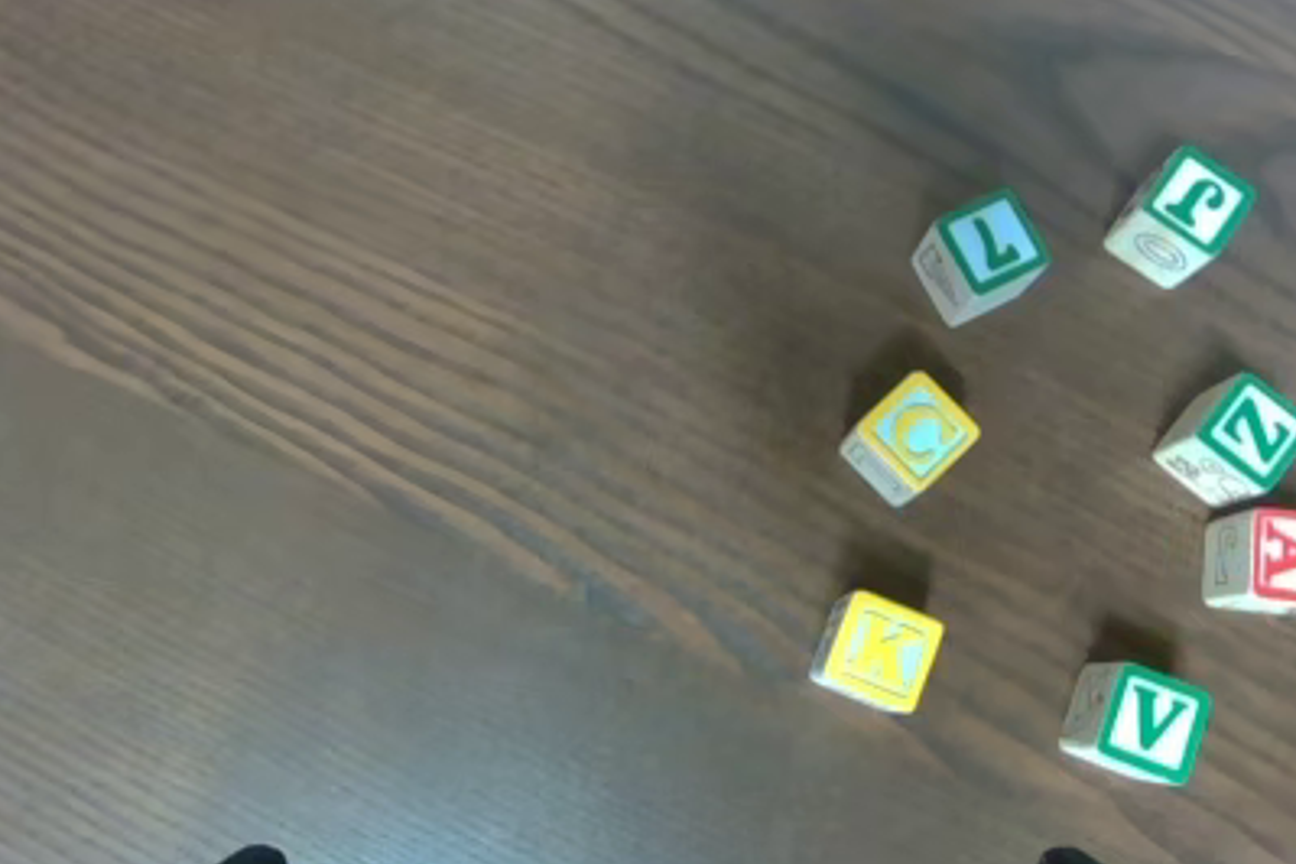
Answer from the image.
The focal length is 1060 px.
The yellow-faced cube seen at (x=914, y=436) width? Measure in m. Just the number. 0.037
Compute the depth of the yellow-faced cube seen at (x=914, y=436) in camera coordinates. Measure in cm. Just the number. 33.7
